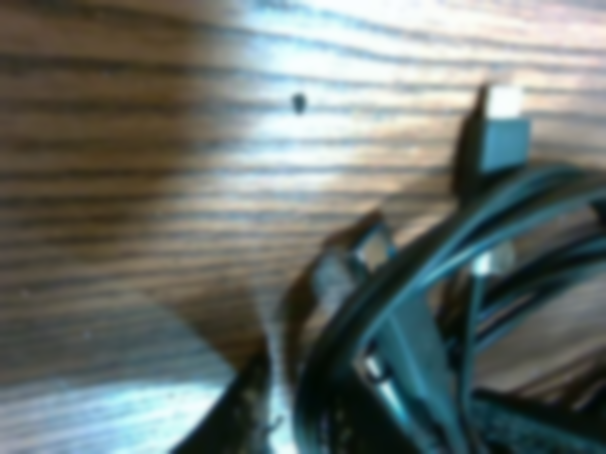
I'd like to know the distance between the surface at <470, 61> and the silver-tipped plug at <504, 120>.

Around 0.013 m.

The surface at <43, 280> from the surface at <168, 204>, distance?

Somewhere around 0.025 m.

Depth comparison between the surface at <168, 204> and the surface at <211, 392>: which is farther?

My answer is the surface at <211, 392>.

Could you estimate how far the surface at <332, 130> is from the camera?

It's about 0.075 m away.

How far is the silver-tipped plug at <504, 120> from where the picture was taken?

Depth: 0.080 m.

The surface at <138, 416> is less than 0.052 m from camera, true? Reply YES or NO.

NO

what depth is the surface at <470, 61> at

About 0.079 m from the camera.

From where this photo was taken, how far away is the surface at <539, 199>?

Close to 0.083 m.

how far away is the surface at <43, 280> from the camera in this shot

About 0.070 m from the camera.

